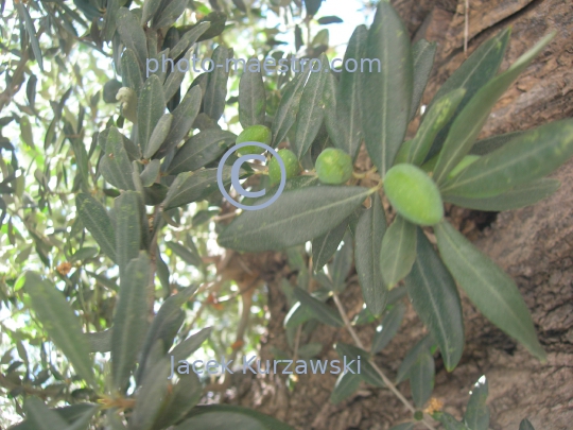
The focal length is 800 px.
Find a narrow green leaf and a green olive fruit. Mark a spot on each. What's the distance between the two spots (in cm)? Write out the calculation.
Narrow green leaf: at (293, 218), depth ≈ 24.4 cm
Green olive fruit: at (414, 194), depth ≈ 21.7 cm
Gap in the image plane ≈ 3.3 cm
Depth gap = 24.4 − 21.7 = 2.7 cm
Total distance = √(gap in the image plane² + depth gap²) = √(3.3² + 2.7²) = 4.3 cm
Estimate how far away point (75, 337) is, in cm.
23.0
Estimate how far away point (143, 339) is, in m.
0.24
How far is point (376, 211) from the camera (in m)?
0.26
